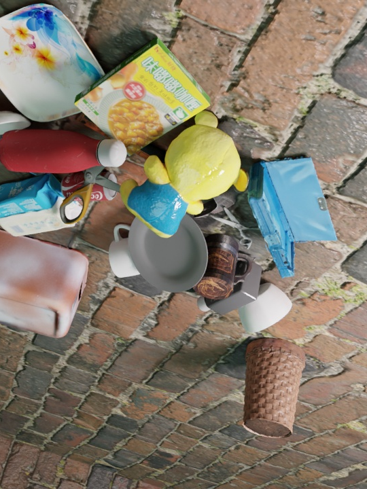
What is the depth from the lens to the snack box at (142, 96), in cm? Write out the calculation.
Edge pixels: (103, 131), (186, 69)
Actual size parallel to the image plane ≈ 16.1 cm
Apparent size = √((186 − 103)² + (131 − 69)²) = 104 px
Focal length ≈ 620 px
Depth = focal length × actual size ÷ apparent size = 620 × 16.1 ÷ 104 = 96.0 cm
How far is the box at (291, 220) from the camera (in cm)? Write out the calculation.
Edge pixels: (255, 163), (293, 275)
Actual size parallel to the image plane ≈ 20.9 cm
Apparent size = √((293 − 255)² + (275 − 163)²) = 118 px
Depth = focal length × actual size ÷ apparent size = 620 × 20.9 ÷ 118 = 109.8 cm
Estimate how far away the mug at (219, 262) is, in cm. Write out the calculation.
Edge pixels: (225, 234), (211, 299)
Actual size parallel to the image plane ≈ 13.4 cm
Apparent size = √((225 − 211)² + (299 − 234)²) = 66 px
Depth = focal length × actual size ÷ apparent size = 620 × 13.4 ÷ 66 = 125.9 cm
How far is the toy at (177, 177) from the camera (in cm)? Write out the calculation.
Edge pixels: (132, 214), (233, 141)
Actual size parallel to the image plane ≈ 20.5 cm
Apparent size = √((233 − 132)² + (214 − 141)²) = 125 px
Depth = focal length × actual size ÷ apparent size = 620 × 20.5 ÷ 125 = 101.7 cm
